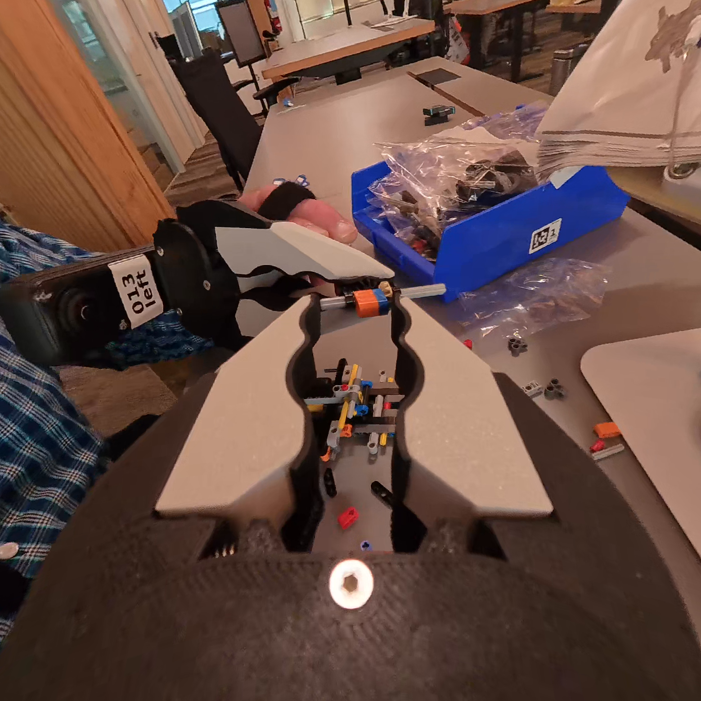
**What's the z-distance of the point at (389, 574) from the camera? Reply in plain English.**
The point at (389, 574) is at a depth of 52 millimetres.

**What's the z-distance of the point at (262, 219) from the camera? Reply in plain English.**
The point at (262, 219) is at a depth of 177 millimetres.

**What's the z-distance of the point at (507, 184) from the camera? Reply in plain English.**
The point at (507, 184) is at a depth of 361 millimetres.

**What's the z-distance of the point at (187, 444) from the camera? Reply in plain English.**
The point at (187, 444) is at a depth of 75 millimetres.

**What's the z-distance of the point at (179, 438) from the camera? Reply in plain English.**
The point at (179, 438) is at a depth of 76 millimetres.

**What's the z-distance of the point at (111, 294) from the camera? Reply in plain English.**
The point at (111, 294) is at a depth of 200 millimetres.

